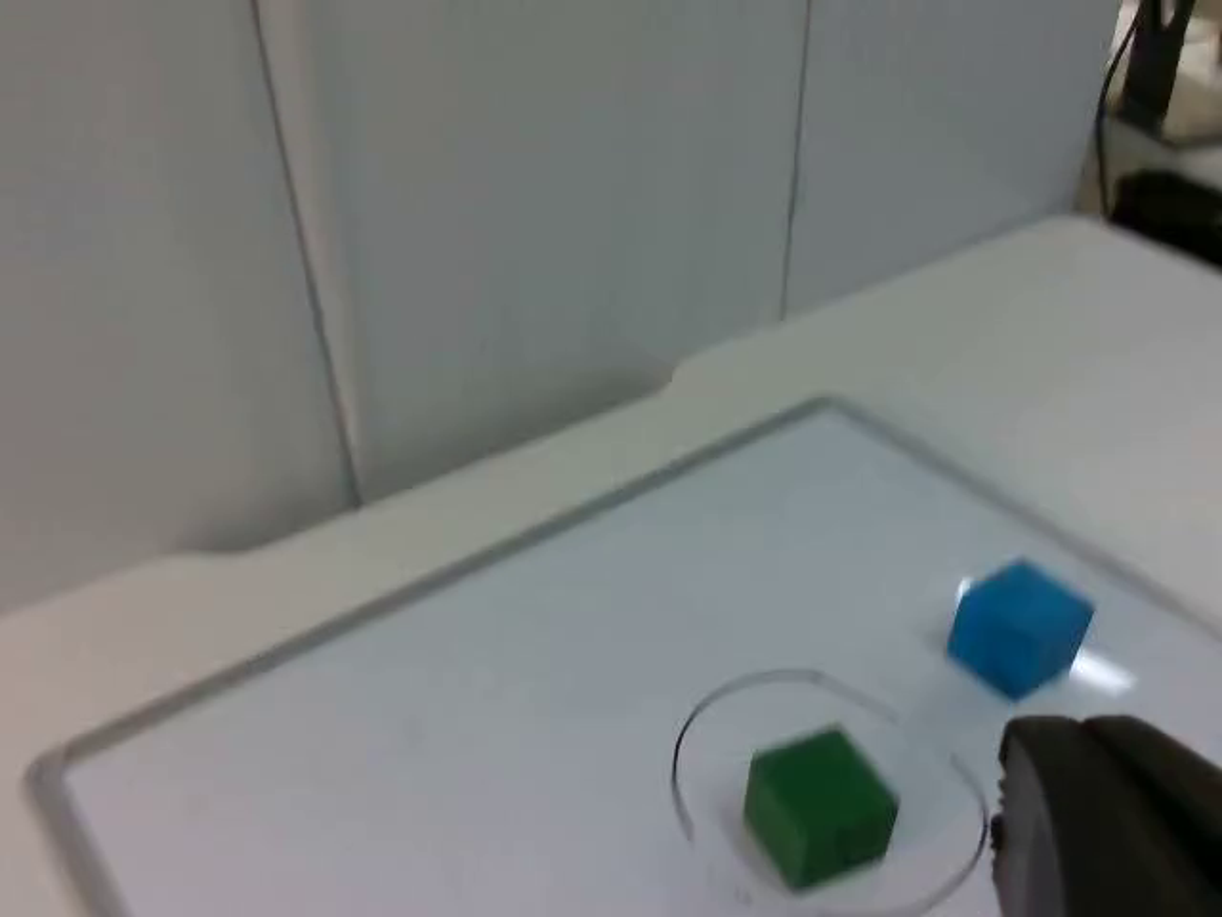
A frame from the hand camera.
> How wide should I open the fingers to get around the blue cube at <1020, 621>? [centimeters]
7.2 cm.
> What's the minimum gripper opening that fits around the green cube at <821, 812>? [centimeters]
6.8 cm.
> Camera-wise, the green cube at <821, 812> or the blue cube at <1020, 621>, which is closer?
The green cube.
